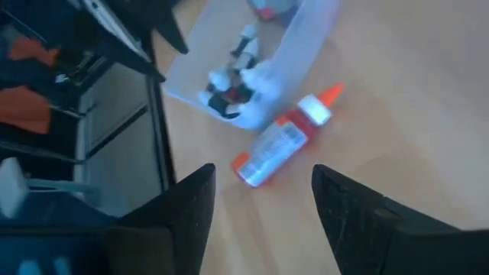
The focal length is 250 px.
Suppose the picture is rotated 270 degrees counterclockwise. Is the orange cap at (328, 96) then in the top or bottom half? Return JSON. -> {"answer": "bottom"}
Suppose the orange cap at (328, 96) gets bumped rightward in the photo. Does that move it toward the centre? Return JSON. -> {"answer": "no"}
